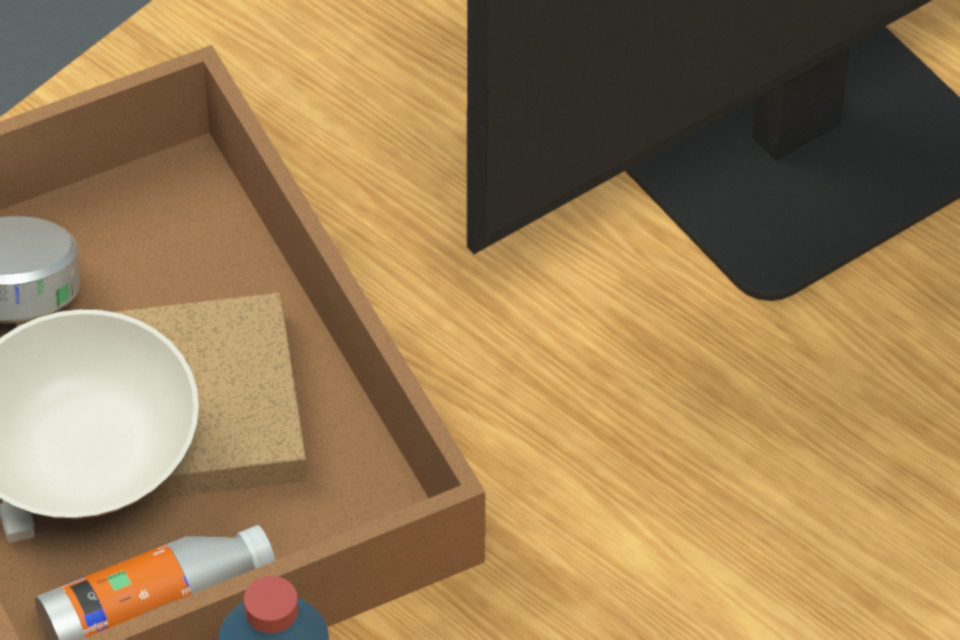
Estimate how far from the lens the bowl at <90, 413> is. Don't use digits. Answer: two hundred thirty-two centimetres
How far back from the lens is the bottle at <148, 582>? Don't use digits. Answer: two hundred twenty-two centimetres
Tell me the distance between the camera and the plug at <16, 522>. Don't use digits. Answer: two hundred thirty centimetres
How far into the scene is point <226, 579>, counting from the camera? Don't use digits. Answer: two hundred twenty-four centimetres
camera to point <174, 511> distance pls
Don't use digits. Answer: two hundred thirty-one centimetres
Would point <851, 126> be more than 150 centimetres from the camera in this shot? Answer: yes
